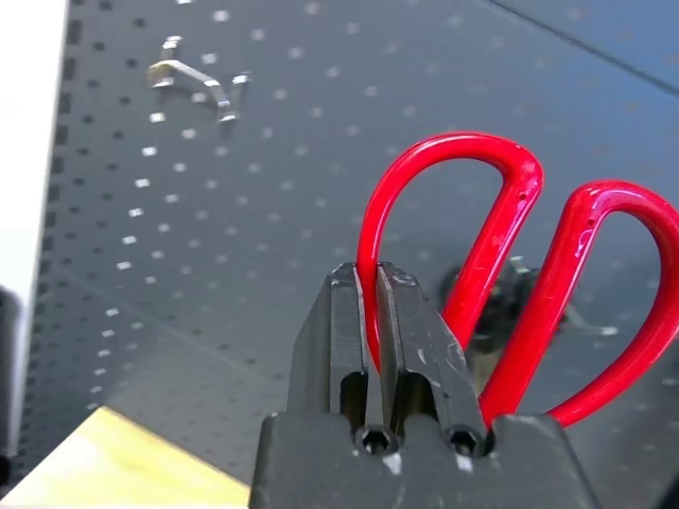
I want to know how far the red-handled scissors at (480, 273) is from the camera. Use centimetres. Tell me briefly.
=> The distance from the camera to the red-handled scissors at (480, 273) is 10.4 centimetres.
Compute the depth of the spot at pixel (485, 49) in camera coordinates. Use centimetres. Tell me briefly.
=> The spot at pixel (485, 49) has a depth from the camera of 21.2 centimetres.
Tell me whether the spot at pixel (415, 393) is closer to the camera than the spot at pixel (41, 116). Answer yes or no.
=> Yes.
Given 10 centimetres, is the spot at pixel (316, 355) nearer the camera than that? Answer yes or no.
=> Yes.
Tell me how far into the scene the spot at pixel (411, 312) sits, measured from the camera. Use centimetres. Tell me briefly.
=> Relative to the camera, the spot at pixel (411, 312) sits at a depth of 9.5 centimetres.
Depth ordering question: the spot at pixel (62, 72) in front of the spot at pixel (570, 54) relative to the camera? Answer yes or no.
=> No.
